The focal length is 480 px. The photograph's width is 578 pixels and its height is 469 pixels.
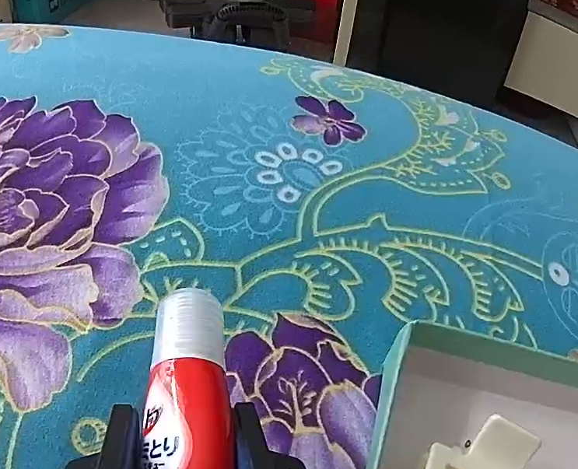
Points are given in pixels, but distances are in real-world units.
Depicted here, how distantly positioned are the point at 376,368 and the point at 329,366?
0.020 m

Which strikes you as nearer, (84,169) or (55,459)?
(55,459)

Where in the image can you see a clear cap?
(190, 327)

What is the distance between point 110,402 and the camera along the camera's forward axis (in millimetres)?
152

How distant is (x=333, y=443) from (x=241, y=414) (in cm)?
6.8

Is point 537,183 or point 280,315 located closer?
point 280,315

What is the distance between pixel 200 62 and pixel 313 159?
123mm

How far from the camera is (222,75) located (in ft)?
0.990

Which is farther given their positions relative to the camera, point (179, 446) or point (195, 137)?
point (195, 137)

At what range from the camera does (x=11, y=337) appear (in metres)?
0.161

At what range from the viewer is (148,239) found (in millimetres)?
205

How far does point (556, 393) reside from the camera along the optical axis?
17.4cm

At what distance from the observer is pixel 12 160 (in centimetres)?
22.9

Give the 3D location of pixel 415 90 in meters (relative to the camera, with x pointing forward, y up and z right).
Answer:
(0.327, 0.104, 0.095)

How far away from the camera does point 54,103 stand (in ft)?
0.884

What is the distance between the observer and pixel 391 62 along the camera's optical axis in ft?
3.803

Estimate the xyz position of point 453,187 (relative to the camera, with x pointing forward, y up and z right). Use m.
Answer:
(0.258, 0.028, 0.093)

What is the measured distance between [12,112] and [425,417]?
0.287 metres
